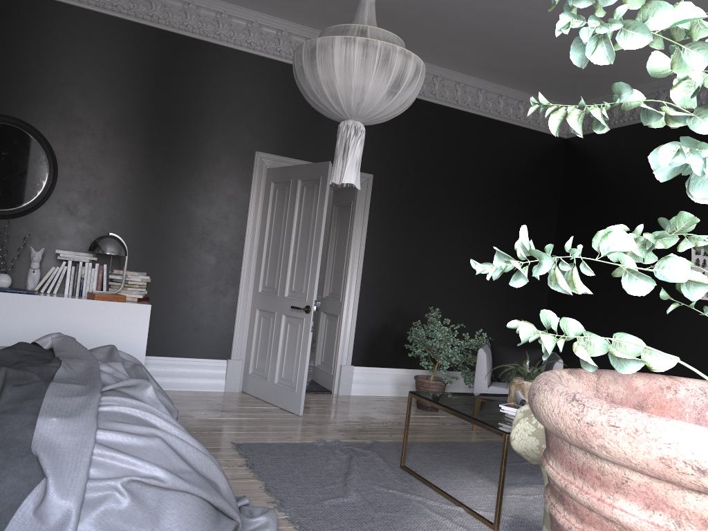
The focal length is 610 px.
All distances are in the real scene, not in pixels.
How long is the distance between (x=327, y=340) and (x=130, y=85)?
11.5 feet

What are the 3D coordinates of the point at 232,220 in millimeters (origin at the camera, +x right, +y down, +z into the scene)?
(-1258, -590, 6358)

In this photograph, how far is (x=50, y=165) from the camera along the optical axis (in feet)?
18.3

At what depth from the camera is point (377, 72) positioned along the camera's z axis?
329 centimetres

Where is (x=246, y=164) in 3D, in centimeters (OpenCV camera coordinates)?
(-112, -118, 639)

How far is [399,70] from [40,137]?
3.78 m

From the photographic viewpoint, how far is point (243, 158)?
6373 millimetres

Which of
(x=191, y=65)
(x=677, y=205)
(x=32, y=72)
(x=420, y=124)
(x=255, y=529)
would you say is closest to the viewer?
(x=255, y=529)

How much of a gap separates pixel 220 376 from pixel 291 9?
149 inches

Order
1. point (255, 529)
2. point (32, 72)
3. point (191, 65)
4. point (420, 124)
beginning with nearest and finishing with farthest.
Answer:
point (255, 529) → point (32, 72) → point (191, 65) → point (420, 124)

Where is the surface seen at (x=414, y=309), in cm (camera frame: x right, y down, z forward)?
(72, 38, 734)

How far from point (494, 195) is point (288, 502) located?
5.30m

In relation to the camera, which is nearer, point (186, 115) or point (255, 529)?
point (255, 529)

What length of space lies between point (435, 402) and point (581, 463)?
3.74m

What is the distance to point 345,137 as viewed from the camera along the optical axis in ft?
11.7

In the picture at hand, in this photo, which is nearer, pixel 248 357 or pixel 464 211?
pixel 248 357

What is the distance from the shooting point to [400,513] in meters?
3.54

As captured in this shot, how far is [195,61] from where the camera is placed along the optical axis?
20.1ft

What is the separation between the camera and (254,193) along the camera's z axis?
641 cm

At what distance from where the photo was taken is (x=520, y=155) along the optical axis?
790 centimetres

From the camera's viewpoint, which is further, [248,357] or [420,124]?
[420,124]

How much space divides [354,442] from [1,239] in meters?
3.61

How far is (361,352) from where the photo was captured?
23.2 feet
